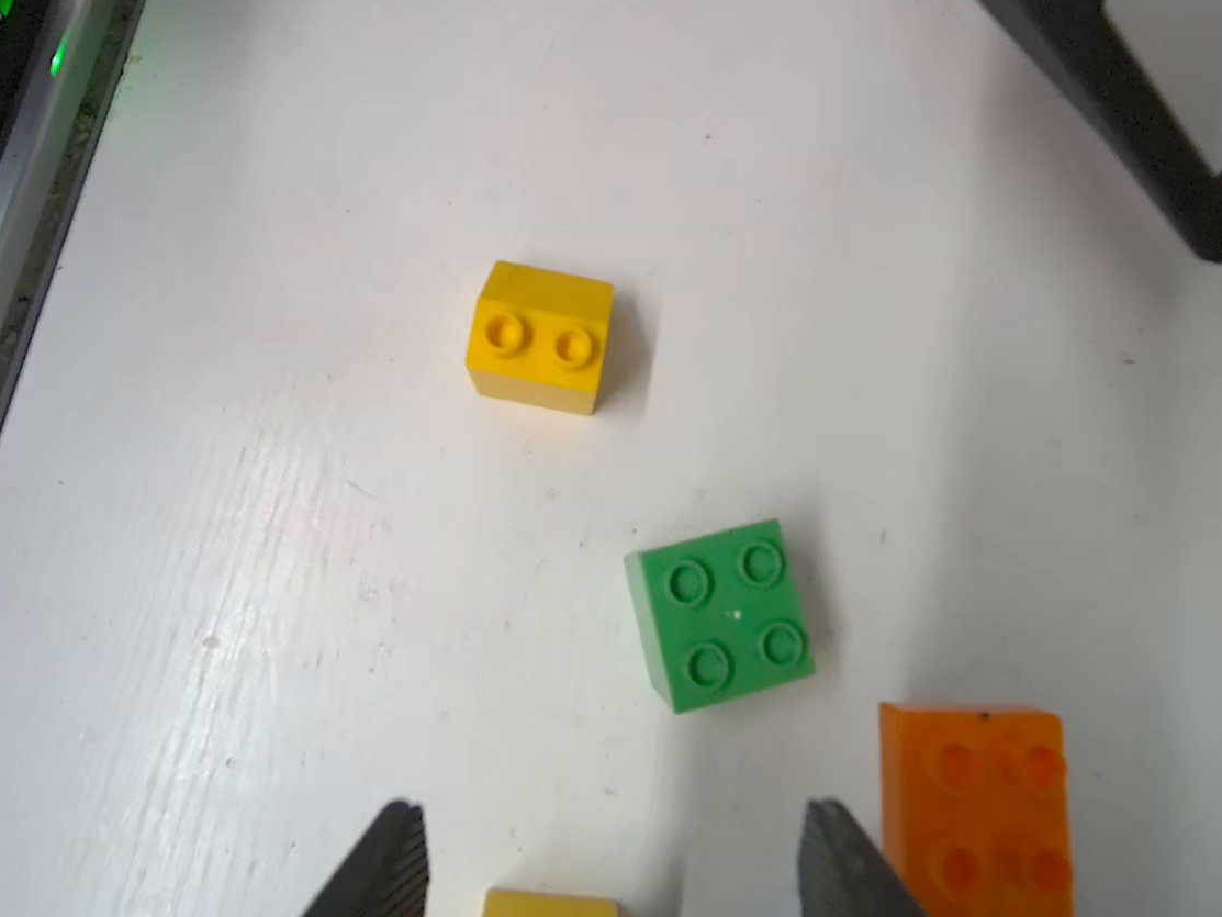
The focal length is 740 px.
The green square brick seen at (718, 605) is roughly 1.3 in across.
Seen from the camera, the orange brick seen at (974, 770) lies at a depth of 5.6 in.
Looking through the camera, the green square brick seen at (718, 605) is about 6.1 in away.
